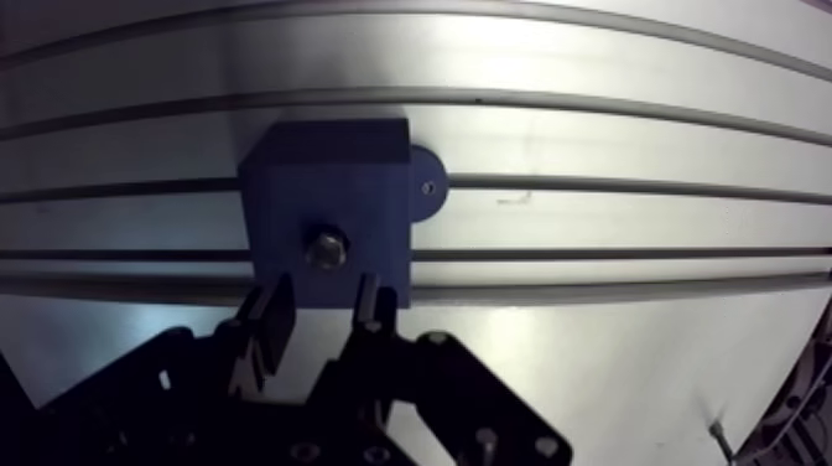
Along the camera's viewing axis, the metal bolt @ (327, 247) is 20.0 cm out.
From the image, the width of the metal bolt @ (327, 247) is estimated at 1.7 cm.
